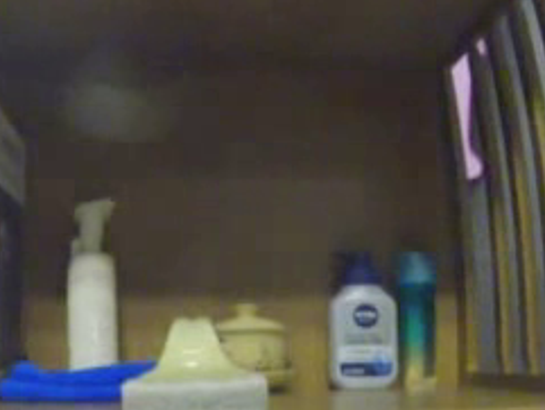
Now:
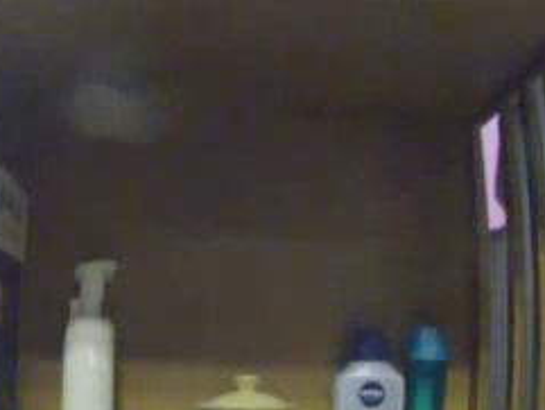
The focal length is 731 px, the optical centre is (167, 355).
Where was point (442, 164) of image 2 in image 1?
[417, 102]
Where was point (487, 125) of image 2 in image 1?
[457, 65]
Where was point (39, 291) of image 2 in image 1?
[39, 235]
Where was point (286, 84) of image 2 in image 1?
[265, 31]
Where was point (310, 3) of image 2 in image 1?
out of view
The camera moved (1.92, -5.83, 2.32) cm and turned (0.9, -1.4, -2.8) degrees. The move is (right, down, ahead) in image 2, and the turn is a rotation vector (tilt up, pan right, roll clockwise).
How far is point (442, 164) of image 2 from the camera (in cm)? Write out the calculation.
In image 1: (417, 102)
Lens distortion: too large to triangulate
Depth: about 65.1 cm
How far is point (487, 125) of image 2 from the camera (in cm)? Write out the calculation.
In image 1: (457, 65)
Lens distortion: too large to triangulate
Depth: about 60.5 cm
